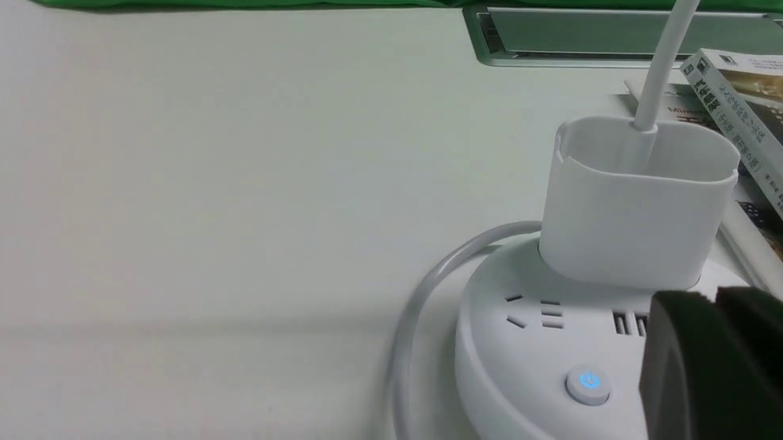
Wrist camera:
Q1. camera to the blue-lit power button at [589, 389] distance pls
(in centimetres)
A1. About 25.4 cm

Q2. Let's figure out how wide the blue-lit power button at [589, 389] is. (in centimetres)
A2. About 1.6 cm

